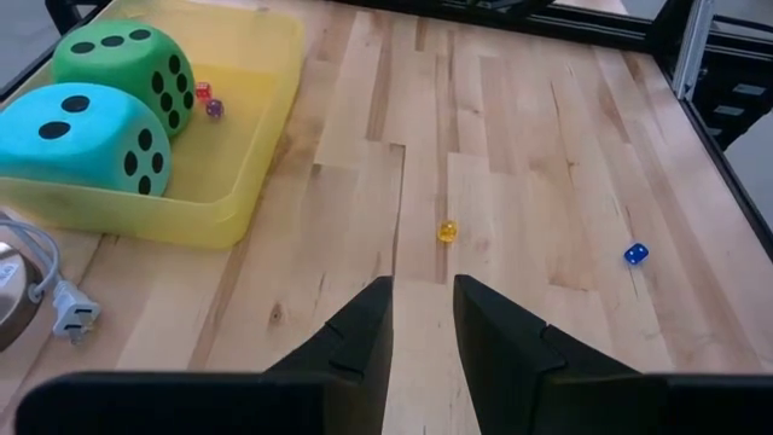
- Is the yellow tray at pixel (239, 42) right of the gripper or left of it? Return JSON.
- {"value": "left"}
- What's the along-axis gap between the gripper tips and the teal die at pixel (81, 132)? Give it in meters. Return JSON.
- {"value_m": 0.160}
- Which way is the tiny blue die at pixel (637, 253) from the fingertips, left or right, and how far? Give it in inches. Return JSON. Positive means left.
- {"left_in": -8.1}
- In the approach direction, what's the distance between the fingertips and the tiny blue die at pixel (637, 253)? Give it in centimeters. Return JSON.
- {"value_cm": 21.4}
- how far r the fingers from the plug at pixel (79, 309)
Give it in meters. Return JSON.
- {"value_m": 0.253}
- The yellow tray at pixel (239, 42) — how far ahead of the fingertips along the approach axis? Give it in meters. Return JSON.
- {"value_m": 0.364}
